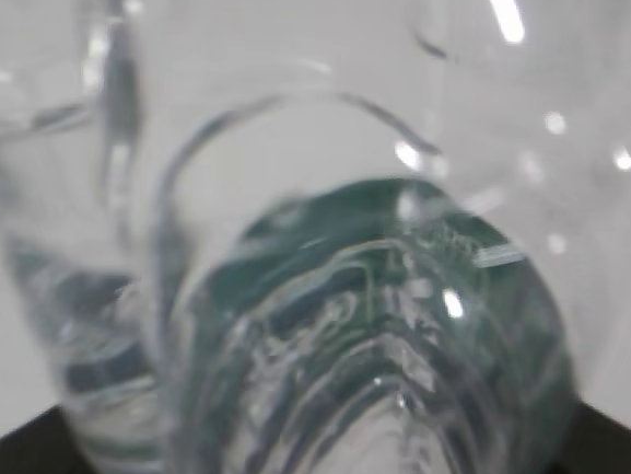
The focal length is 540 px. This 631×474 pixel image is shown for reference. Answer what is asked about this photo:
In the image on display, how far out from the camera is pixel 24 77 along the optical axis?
0.266 metres

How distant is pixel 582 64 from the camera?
0.331m

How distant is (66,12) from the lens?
275 millimetres

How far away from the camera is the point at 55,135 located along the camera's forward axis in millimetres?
272

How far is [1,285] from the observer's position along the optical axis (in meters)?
0.318

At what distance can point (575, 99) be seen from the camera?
1.085 feet

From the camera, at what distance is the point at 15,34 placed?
0.875 ft
